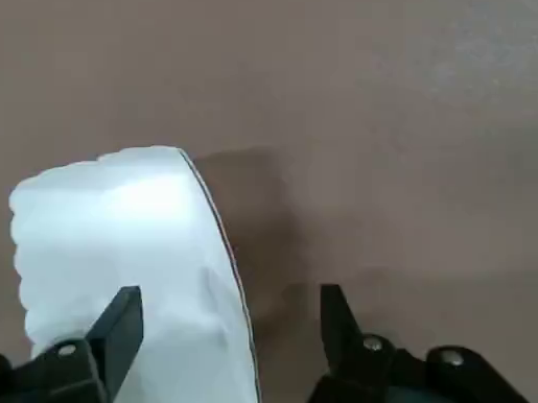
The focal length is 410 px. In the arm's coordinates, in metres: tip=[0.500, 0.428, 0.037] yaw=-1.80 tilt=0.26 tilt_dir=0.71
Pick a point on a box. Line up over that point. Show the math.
Box: pixel (119, 258)
Where the gripper would land: (234, 295)
Error right in the picture ≈ -0.040 m
Error up in the picture ≈ 0.016 m
Picture right, in the arm's axes = (cos(yaw), sin(yaw)) = (cos(-1.80), sin(-1.80)) = (-0.227, -0.974)
Picture up, in the arm's axes = (-sin(yaw), cos(yaw)) = (0.974, -0.227)
Move = error right × picture right + error up × picture up = -0.040 × (-0.227, -0.974) + 0.016 × (0.974, -0.227) = (0.025, 0.035) m
New position = tip + move = (0.500, 0.428) + (0.025, 0.035) = (0.525, 0.463) m
Distance to move = √(0.025² + 0.035²) = 0.043 m
Lined up before the move (within 0.02 m)? 0.043 ≥ 0.02, so no
